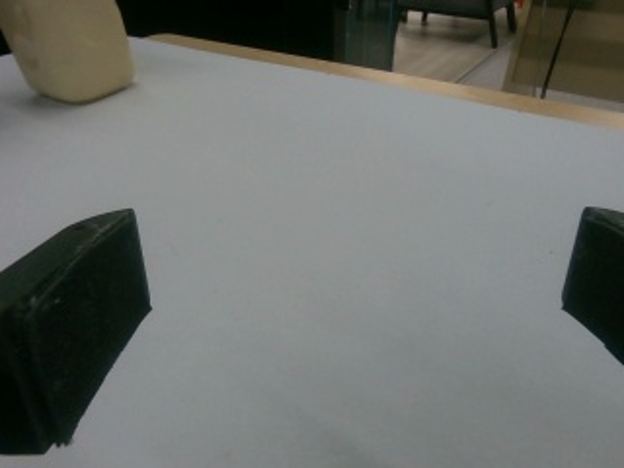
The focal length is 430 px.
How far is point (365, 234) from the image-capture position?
0.241 metres

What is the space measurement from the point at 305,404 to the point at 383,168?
18.4cm

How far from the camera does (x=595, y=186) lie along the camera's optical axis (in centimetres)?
27.1

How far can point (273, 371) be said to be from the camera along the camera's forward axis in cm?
17.3

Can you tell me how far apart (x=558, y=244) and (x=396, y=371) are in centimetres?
12.6

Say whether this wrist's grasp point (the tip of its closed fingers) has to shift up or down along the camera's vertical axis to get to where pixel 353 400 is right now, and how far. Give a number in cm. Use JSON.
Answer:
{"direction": "down", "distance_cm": 5.7}

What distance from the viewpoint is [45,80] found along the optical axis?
401 millimetres

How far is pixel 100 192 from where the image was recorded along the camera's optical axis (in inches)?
11.31

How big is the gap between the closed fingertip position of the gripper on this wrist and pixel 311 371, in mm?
79

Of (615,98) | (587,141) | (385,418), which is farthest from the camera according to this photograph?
(615,98)

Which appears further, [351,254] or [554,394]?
[351,254]

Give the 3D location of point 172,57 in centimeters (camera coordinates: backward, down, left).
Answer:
(-53.2, -22.0, 17.3)

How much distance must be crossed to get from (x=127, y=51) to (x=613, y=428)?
476mm

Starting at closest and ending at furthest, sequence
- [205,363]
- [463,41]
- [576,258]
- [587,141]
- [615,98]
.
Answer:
[576,258] < [205,363] < [587,141] < [615,98] < [463,41]

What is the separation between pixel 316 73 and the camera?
1.542 ft

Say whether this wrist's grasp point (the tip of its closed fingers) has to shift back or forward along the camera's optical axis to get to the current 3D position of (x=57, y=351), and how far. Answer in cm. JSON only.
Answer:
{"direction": "back", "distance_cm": 5.0}

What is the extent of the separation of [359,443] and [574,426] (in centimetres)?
7.8

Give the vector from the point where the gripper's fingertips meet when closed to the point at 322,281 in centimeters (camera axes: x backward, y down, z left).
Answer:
(-10.1, 1.7, 0.7)

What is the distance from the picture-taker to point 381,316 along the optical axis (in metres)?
0.193

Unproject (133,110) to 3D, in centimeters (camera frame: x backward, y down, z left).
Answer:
(-39.8, -11.5, 16.5)

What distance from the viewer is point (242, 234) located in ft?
0.805

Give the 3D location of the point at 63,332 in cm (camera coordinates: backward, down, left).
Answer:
(-6.3, 1.4, 3.6)

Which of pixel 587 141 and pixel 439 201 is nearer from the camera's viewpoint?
pixel 439 201

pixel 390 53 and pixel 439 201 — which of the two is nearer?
pixel 439 201

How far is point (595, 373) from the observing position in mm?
164

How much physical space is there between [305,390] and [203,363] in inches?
1.77

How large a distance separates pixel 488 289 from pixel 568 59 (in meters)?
1.452
